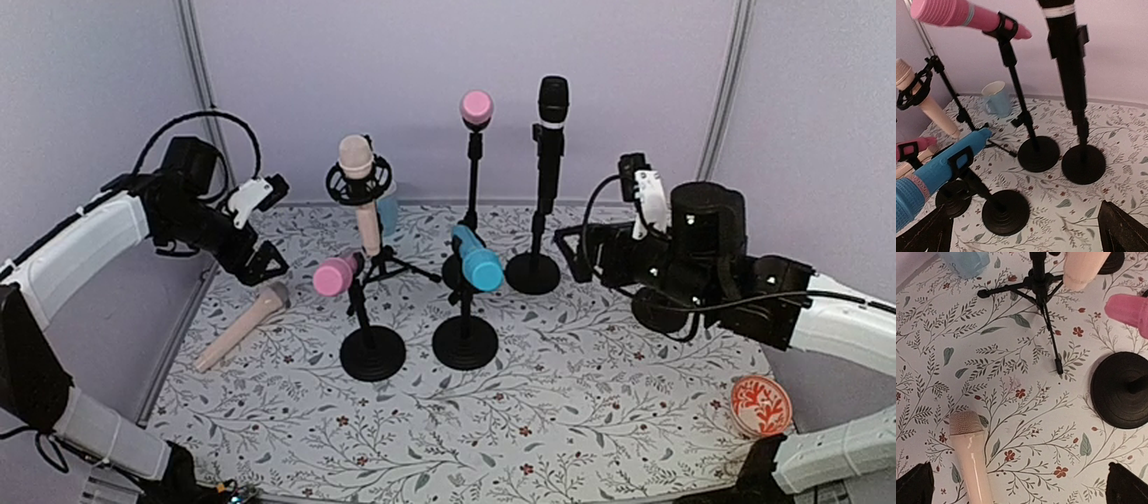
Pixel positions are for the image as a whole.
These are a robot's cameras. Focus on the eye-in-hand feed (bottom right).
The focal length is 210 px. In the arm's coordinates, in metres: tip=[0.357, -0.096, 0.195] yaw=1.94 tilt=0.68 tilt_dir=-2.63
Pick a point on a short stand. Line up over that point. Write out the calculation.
Short stand: pixel (1125, 393)
Where the gripper would land: (1035, 441)
Offset right in the picture: about 0.129 m
Offset up in the picture: about 0.061 m
Picture right, in the arm's axes = (cos(yaw), sin(yaw)) = (cos(1.94), sin(1.94)) = (-0.361, 0.933)
Picture up, in the arm's axes = (-sin(yaw), cos(yaw)) = (-0.933, -0.361)
Move = offset right * picture right + offset up * picture up = 0.129 * (-0.361, 0.933) + 0.061 * (-0.933, -0.361) = (-0.103, 0.098) m
New position = tip + move = (0.357, -0.096) + (-0.103, 0.098) = (0.254, 0.002) m
Length of the move = sqrt((-0.103)^2 + 0.098^2) = 0.142 m
Lined up to begin with (within 0.02 m)? 0.142 >= 0.02, so no
